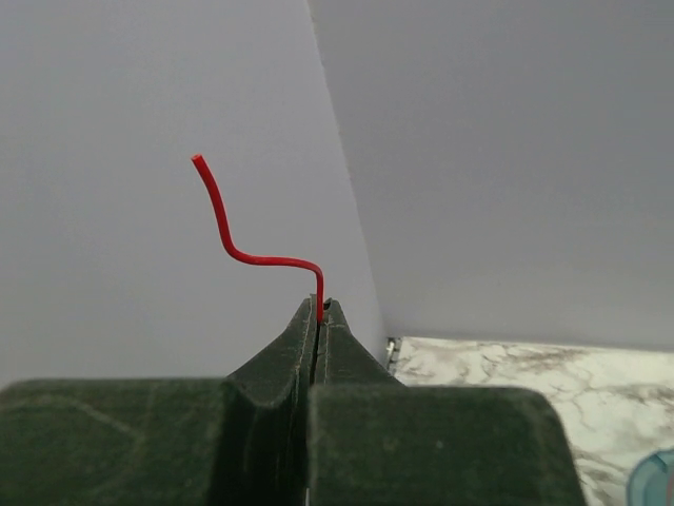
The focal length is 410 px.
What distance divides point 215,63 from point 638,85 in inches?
18.21

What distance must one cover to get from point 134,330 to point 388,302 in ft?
1.855

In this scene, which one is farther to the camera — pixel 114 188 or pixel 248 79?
pixel 248 79

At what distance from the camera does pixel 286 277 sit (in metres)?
0.454

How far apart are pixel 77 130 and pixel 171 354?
156 millimetres

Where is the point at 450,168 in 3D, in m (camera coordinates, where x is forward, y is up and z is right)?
(0.589, 0.128, 0.158)

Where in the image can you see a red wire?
[259,259]

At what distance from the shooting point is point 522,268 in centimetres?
65.2

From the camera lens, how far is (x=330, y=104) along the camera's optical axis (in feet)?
1.899

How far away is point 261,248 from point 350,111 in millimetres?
278

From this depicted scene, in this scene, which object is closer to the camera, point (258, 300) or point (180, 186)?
point (180, 186)

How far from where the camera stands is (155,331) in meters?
0.279

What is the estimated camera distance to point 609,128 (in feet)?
1.633

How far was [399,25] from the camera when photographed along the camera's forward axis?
0.496 m

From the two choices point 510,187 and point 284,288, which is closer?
point 284,288

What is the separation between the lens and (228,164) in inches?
14.05

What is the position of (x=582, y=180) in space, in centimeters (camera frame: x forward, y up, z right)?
(54.5, 10.3, 32.4)

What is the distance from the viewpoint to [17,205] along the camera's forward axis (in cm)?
19.9
